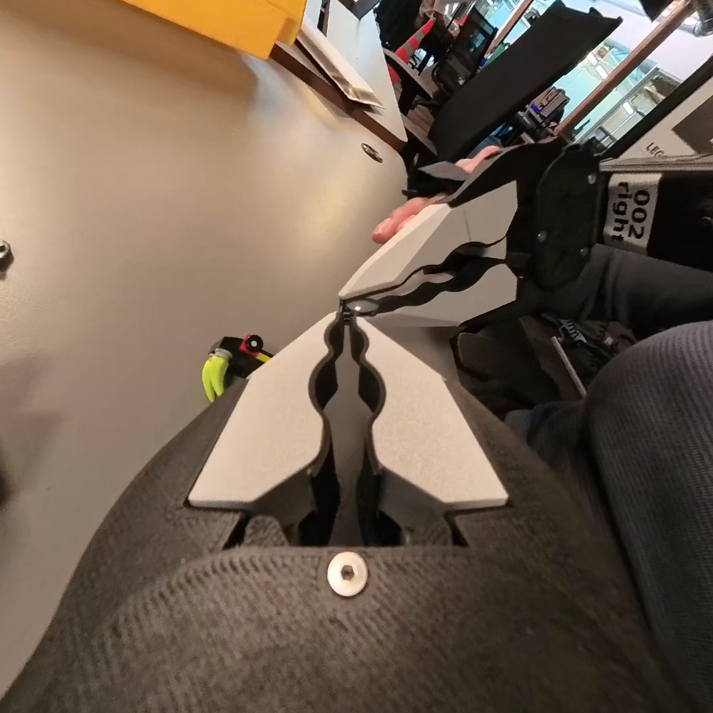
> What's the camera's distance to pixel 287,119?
13.5 inches
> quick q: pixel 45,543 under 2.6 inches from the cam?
nope
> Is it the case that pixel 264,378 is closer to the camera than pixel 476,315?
yep
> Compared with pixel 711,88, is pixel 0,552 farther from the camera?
nope
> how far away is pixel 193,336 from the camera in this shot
6.2 inches
